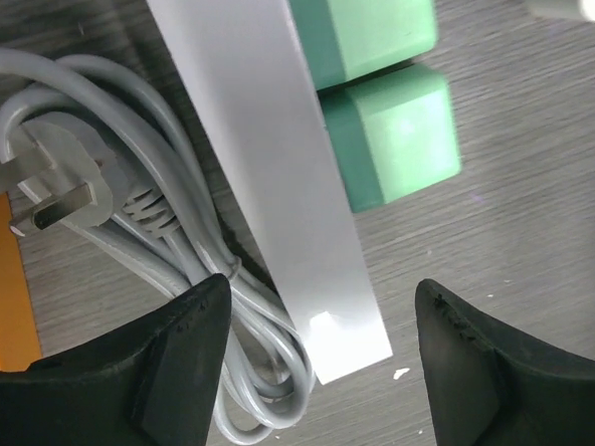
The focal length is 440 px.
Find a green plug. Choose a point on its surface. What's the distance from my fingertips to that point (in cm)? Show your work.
Where the fingertips would meet: pixel (321, 284), depth ≈ 14.9 cm
Green plug: pixel (389, 114), depth ≈ 14.2 cm
Ahead = object depth - fingertip depth = 14.2 - 14.9 = -0.7 cm
Right of the fingertips ≈ 2.3 cm
Down from the fingertips ≈ -5.6 cm
Distance = sqrt(ahead^2 + right^2 + down^2) = sqrt((-0.7)^2 + 2.3^2 + (-5.6)^2) = 6.1 cm
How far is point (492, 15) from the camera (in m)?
0.160
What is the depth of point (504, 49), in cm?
16.7
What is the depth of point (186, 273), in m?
0.164
